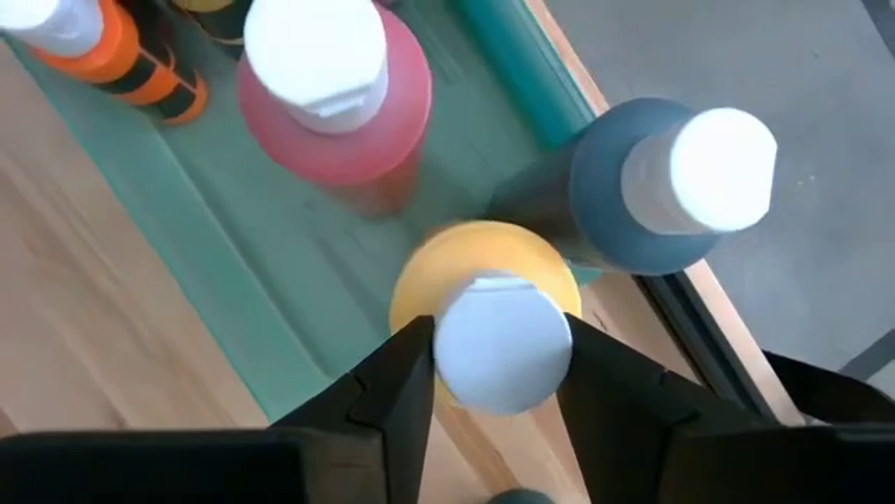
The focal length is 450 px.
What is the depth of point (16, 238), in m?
0.23
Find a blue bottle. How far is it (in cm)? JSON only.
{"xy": [657, 182], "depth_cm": 10.0}
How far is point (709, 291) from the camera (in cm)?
26.0
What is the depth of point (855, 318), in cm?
122.1
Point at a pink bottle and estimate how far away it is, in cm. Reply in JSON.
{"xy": [333, 77], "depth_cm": 8.8}
